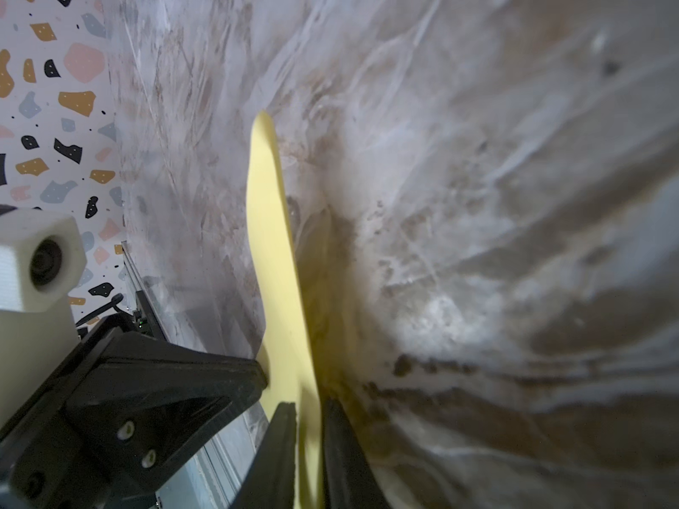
From the lens, the spot at pixel (48,40) is about 42 centimeters away.
The camera's distance to the spot at pixel (310,286) comes out to 11 centimeters.
The spot at pixel (240,223) appears at a camera distance of 15 centimeters.
The estimated depth of the spot at pixel (331,413) from the camera is 9 centimeters.
The spot at pixel (533,312) sits 6 centimeters from the camera.
The distance of the spot at pixel (533,312) from the spot at pixel (310,286) is about 7 centimeters.
Looking at the spot at pixel (159,382) and the spot at pixel (360,469), the camera sits closer to the spot at pixel (360,469).
A straight line from the spot at pixel (159,382) to the spot at pixel (360,469) would be 11 centimeters long.
